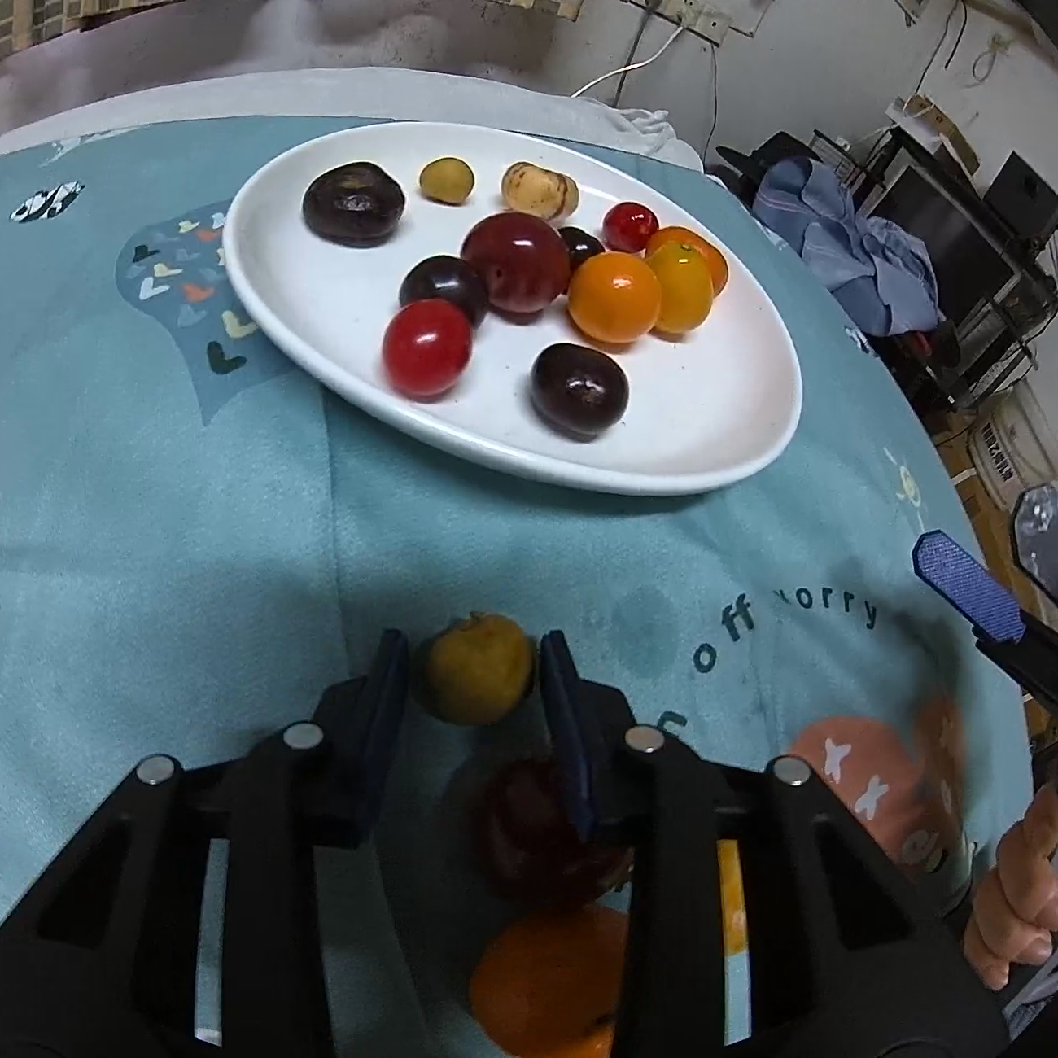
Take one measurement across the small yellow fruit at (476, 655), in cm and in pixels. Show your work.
Actual span ~ 2.8 cm
Endpoints: (476, 612), (476, 726)
Apparent span = 726 - 612 = 114 px
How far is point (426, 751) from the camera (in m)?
0.114
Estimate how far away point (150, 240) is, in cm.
16.8
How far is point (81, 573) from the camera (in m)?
0.108
